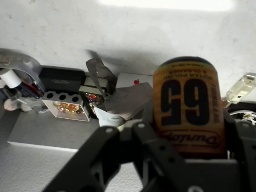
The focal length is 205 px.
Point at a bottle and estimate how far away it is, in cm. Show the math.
Location: (188, 100)
Endpoints: (184, 56), (190, 155)
Span in pixels = √((190 - 184)² + (155 - 56)²) = 99 px
True span ≈ 6.7 cm
Depth = focal length × true span / span in pixels = 205 × 6.7 / 99 = 13.9 cm
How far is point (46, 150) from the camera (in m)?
0.609
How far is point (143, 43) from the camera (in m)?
0.421
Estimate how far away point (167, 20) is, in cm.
36.6
